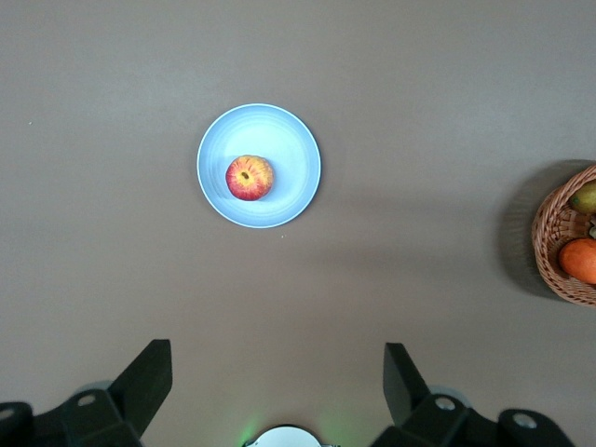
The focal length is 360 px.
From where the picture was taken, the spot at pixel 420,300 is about 66.0cm away.
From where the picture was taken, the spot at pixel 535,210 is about 62.5cm away.
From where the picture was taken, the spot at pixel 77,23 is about 55.4cm away.
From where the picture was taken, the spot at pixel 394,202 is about 62.0cm away.
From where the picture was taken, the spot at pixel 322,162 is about 60.4cm away.
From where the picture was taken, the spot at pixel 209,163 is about 59.0cm away.
